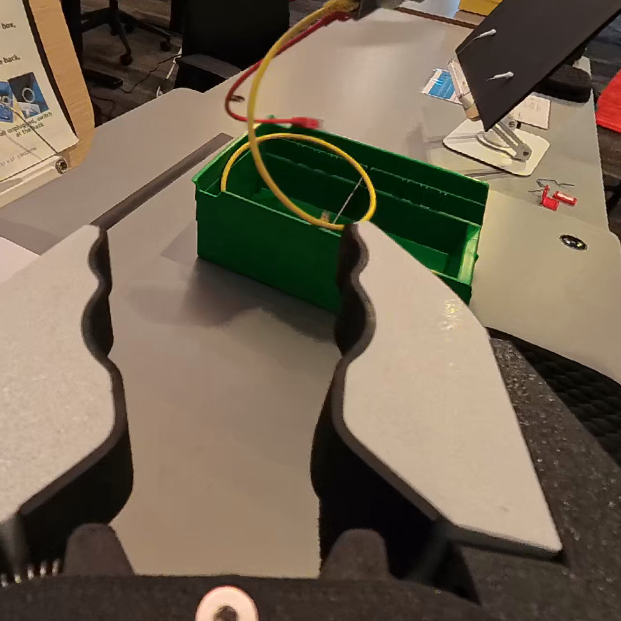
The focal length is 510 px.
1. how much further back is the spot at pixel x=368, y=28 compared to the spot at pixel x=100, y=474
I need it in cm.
Roughly 148.7 cm
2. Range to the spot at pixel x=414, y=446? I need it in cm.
Roughly 7.6 cm
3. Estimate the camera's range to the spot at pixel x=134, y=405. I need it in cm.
Roughly 41.5 cm
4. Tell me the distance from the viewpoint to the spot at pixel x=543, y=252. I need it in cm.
Roughly 74.3 cm
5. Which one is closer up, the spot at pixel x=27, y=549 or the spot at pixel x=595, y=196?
The spot at pixel x=27, y=549
